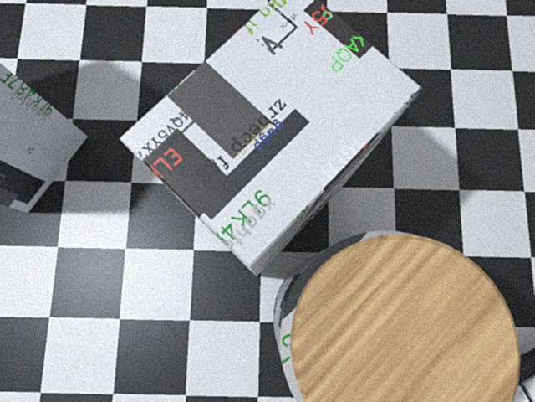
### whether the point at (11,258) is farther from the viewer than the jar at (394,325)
Yes.

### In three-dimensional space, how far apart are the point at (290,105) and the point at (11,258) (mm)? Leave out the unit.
249

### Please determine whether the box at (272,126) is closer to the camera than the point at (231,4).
Yes.

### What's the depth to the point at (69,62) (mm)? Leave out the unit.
326

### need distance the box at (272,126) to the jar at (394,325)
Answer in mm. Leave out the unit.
83

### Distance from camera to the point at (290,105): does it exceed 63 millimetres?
Yes.

